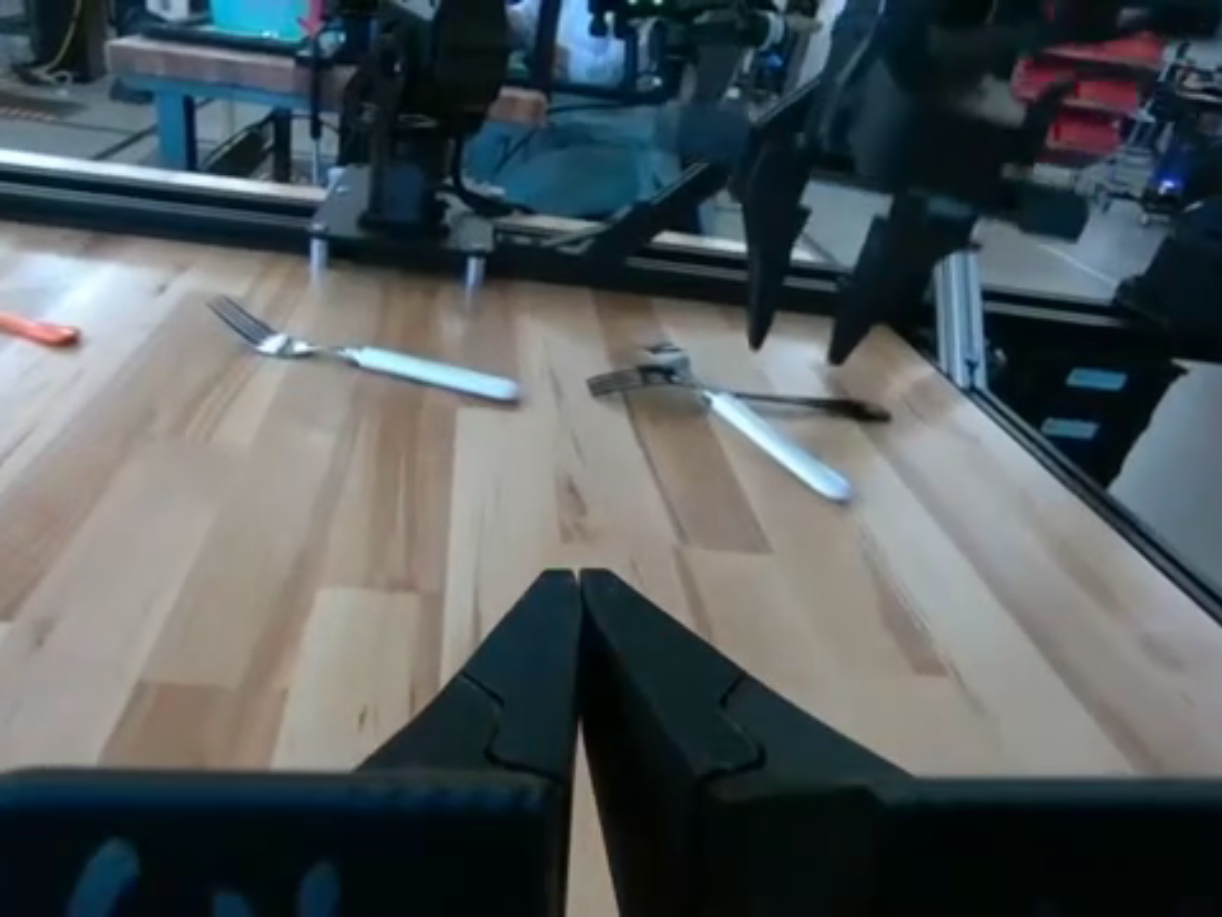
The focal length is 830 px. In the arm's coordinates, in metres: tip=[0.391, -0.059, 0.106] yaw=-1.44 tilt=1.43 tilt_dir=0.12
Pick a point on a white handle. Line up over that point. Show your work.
White handle: pixel (785, 449)
Going straight down, the gripper lands: below the image
Offset right in the image: about 0.137 m
Offset up in the image: about 0.274 m
Image right, in the arm's axes = (cos(yaw), sin(yaw)) = (cos(-1.44), sin(-1.44)) = (0.130, -0.991)
Image up, in the arm's axes = (-sin(yaw), cos(yaw)) = (0.991, 0.130)
Move = offset right * image right + offset up * image up = 0.137 * (0.130, -0.991) + 0.274 * (0.991, 0.130) = (0.289, -0.100) m
Goal = tip + move = (0.391, -0.059) + (0.289, -0.100) = (0.680, -0.159) m
Distance to move = sqrt(0.289^2 + (-0.100)^2) = 0.306 m
Lined up already (within 0.02 m)? 0.306 >= 0.02, so no
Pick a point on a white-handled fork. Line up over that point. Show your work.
White-handled fork: pixel (281, 345)
Going straight down, the gripper lands: below the image
Offset right in the image: about -0.124 m
Offset up in the image: about 0.333 m
Image right, in the arm's axes = (cos(yaw), sin(yaw)) = (cos(-1.44), sin(-1.44)) = (0.130, -0.991)
Image up, in the arm's axes = (-sin(yaw), cos(yaw)) = (0.991, 0.130)
Move = offset right * image right + offset up * image up = -0.124 * (0.130, -0.991) + 0.333 * (0.991, 0.130) = (0.314, 0.166) m
Goal = tip + move = (0.391, -0.059) + (0.314, 0.166) = (0.705, 0.107) m
Distance to move = sqrt(0.314^2 + 0.166^2) = 0.355 m
Lined up already (within 0.02 m)? 0.355 >= 0.02, so no
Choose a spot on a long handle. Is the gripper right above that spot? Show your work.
Long handle: pixel (42, 332)
Going straight down, the gripper lands: below the image
Offset right in the image: about -0.241 m
Offset up in the image: about 0.313 m
Image right, in the arm's axes = (cos(yaw), sin(yaw)) = (cos(-1.44), sin(-1.44)) = (0.130, -0.991)
Image up, in the arm's axes = (-sin(yaw), cos(yaw)) = (0.991, 0.130)
Move = offset right * image right + offset up * image up = -0.241 * (0.130, -0.991) + 0.313 * (0.991, 0.130) = (0.279, 0.280) m
Goal = tip + move = (0.391, -0.059) + (0.279, 0.280) = (0.670, 0.221) m
Distance to move = sqrt(0.279^2 + 0.280^2) = 0.395 m
Lined up (within 0.02 m)? 0.395 >= 0.02, so no
